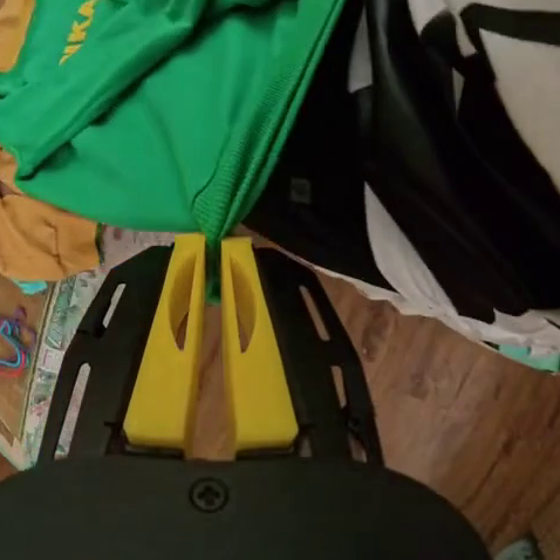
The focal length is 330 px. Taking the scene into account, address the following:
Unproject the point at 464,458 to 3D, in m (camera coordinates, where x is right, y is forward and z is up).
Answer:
(0.551, 0.821, -0.522)

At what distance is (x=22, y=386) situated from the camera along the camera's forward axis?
0.454 m

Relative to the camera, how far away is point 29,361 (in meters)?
0.447

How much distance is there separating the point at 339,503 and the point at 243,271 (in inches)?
2.79

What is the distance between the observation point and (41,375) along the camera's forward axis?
17.59 inches

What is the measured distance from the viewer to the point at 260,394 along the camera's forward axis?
0.074 meters

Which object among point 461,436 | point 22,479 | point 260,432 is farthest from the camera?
point 461,436

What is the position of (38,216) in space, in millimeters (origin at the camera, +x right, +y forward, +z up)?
(-340, 375, 84)

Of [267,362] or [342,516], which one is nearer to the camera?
[342,516]

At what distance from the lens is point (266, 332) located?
0.087 metres

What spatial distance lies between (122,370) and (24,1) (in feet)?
2.599

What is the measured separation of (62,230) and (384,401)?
2.799ft

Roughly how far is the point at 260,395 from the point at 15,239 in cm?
47.8

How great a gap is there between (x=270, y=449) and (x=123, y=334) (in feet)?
0.151

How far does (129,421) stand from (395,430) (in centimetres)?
95.5

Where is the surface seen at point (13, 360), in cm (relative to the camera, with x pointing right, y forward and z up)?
(-47.0, 45.9, -16.3)

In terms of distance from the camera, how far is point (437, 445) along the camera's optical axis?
835 mm

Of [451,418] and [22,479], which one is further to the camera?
[451,418]

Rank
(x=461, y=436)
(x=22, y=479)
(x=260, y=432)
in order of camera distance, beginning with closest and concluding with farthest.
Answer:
(x=22, y=479), (x=260, y=432), (x=461, y=436)

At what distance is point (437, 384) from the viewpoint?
2.722 ft

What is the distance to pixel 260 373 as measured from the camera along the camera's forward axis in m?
0.078

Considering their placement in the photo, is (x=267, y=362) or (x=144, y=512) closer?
(x=144, y=512)

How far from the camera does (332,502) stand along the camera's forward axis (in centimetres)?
5.1
